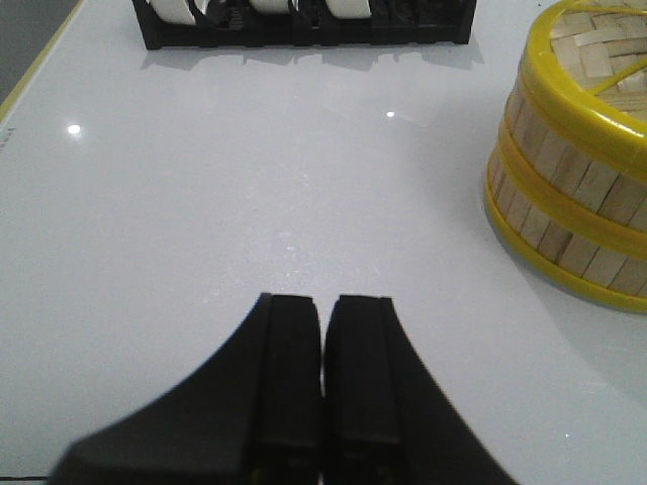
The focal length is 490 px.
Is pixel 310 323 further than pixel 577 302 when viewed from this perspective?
No

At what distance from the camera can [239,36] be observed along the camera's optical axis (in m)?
0.622

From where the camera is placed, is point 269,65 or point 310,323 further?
point 269,65

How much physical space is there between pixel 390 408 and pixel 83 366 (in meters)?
0.322

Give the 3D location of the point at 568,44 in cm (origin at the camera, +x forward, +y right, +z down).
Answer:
(33.6, 16.4, -11.8)

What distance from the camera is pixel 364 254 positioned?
1.319 ft

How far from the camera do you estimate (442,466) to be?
0.067 m

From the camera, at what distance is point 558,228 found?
352 millimetres

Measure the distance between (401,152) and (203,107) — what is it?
0.733ft

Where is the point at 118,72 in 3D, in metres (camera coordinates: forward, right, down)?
(0.596, -0.245, -0.177)

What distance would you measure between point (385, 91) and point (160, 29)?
0.294m

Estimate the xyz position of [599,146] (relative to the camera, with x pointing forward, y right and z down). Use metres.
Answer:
(0.296, 0.163, -0.044)

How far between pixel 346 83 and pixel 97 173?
28.4 cm

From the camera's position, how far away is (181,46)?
0.633m

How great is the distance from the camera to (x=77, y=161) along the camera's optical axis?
487 millimetres

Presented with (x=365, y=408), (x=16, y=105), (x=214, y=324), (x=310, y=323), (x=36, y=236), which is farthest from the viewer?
(x=16, y=105)

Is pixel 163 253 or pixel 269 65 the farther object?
pixel 269 65

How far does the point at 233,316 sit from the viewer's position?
363 millimetres

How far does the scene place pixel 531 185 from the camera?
358 mm

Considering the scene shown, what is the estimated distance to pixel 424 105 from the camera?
0.540m

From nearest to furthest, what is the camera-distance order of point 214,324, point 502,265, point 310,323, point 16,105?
point 310,323 → point 214,324 → point 502,265 → point 16,105

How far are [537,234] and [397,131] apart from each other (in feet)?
0.624

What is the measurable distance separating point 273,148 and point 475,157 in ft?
0.649
